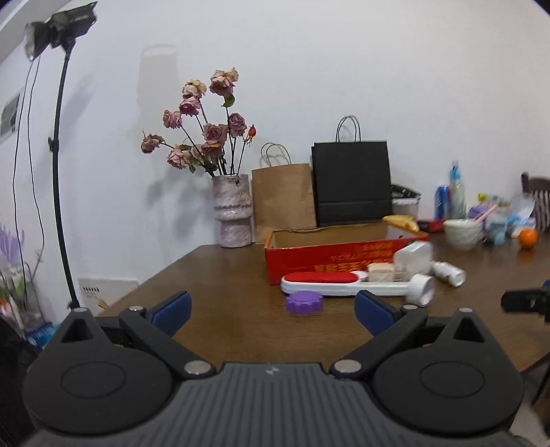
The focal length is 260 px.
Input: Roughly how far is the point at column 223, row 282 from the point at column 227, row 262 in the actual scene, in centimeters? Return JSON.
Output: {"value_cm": 16.4}
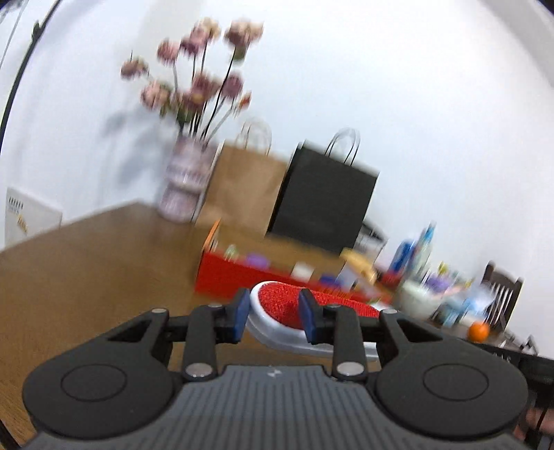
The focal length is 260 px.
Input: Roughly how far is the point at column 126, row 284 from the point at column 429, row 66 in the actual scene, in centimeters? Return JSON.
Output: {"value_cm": 122.9}
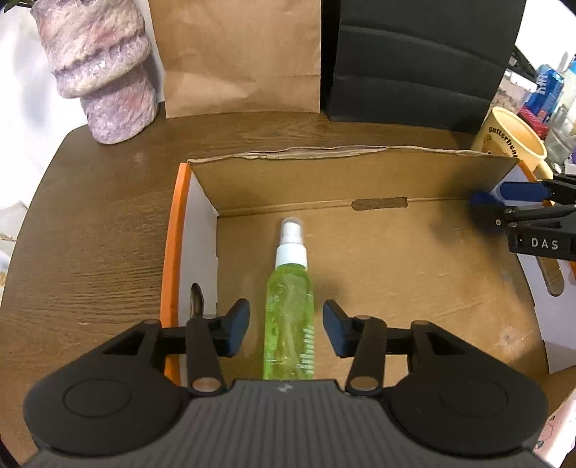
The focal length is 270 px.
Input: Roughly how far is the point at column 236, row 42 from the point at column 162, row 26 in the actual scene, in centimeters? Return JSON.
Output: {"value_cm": 10.2}
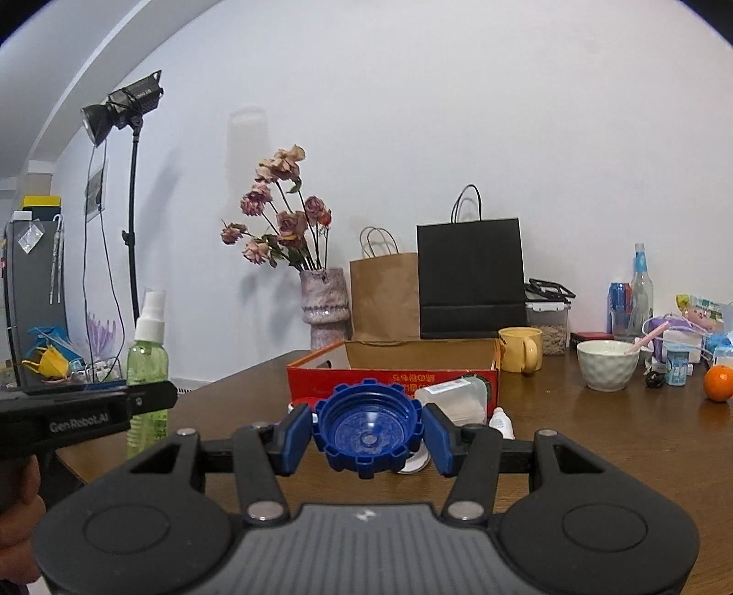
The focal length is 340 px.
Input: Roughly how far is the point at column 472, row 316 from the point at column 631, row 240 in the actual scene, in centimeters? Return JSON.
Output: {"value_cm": 51.2}
